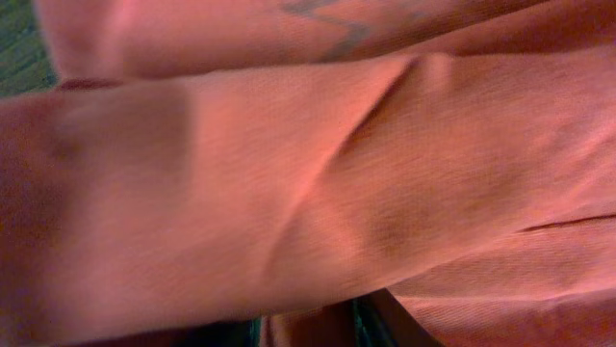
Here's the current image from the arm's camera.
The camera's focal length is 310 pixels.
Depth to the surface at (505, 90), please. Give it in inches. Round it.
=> 4 in
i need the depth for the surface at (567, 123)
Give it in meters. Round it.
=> 0.10 m
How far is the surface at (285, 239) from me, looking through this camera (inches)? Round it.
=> 4 in
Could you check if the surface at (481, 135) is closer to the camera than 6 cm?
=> No
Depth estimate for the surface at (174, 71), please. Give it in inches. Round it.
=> 5 in
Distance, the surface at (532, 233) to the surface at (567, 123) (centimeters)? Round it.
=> 4 cm
